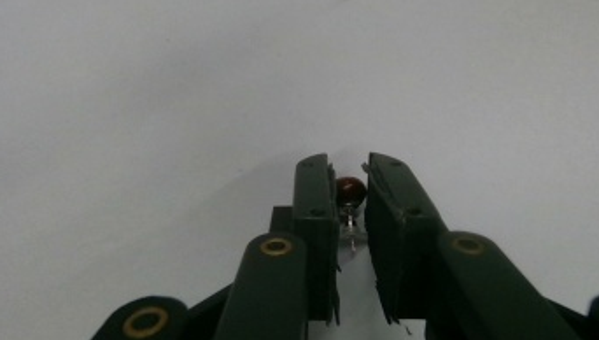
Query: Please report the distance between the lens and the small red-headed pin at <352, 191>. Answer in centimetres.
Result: 9.4 centimetres
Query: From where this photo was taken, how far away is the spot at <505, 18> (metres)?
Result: 0.145 metres
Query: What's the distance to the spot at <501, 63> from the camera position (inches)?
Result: 5.4 inches
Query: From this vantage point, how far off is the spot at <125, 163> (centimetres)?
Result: 11.9 centimetres
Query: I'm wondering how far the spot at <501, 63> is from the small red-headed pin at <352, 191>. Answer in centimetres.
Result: 8.7 centimetres
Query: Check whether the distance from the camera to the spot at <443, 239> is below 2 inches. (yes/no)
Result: no
